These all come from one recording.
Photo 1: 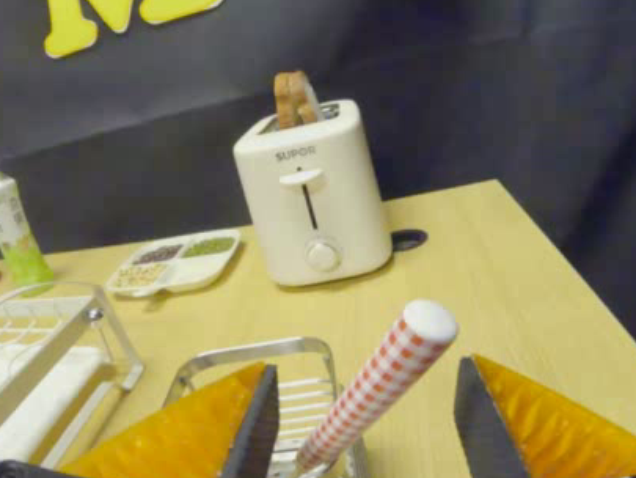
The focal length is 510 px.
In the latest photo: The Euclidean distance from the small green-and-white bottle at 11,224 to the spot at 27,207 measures 25.6 centimetres.
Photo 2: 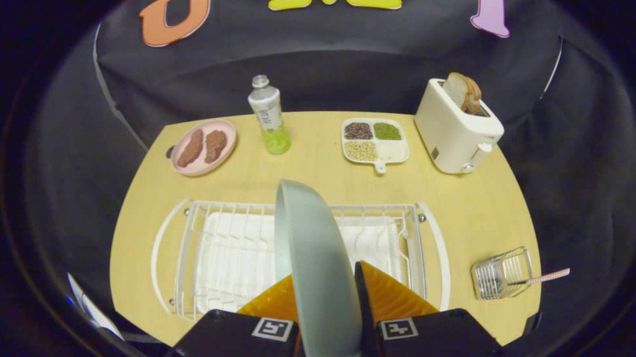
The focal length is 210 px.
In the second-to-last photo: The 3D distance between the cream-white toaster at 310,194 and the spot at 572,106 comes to 44.4 centimetres.
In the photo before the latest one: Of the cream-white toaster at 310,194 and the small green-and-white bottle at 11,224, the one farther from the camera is the small green-and-white bottle.
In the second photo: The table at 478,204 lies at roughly 39.0 centimetres from the camera.
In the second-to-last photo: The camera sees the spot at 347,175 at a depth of 42.7 centimetres.
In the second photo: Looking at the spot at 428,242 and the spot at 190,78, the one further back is the spot at 190,78.
